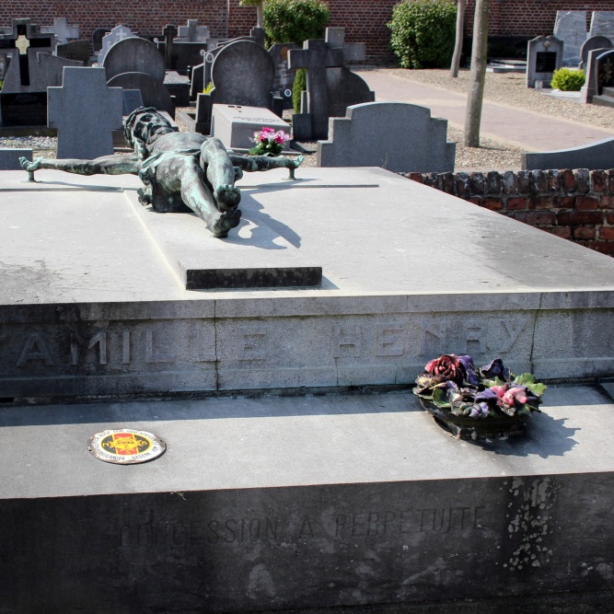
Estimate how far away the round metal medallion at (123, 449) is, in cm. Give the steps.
Opposite edges: (89, 446), (165, 446)
Real span ≈ 26.4 cm
Apparent span = 165 − 89 = 76 px
Focal length ≈ 940 px
Depth = focal length × real span / apparent span = 940 × 26.4 / 76 = 326.5 cm
